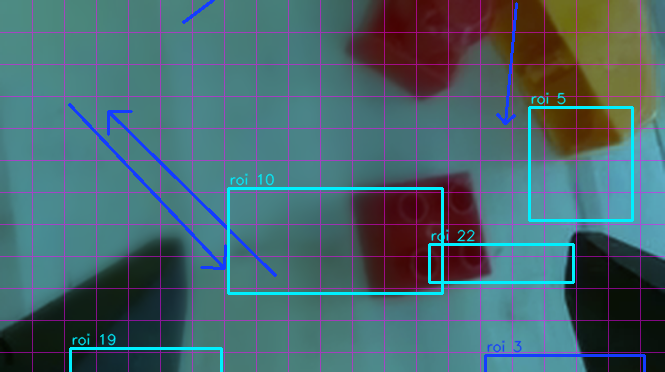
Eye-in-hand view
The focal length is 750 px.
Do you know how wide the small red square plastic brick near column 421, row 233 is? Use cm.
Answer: Somewhere near 3.6cm.
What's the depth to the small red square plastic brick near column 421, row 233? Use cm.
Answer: 21.3cm.
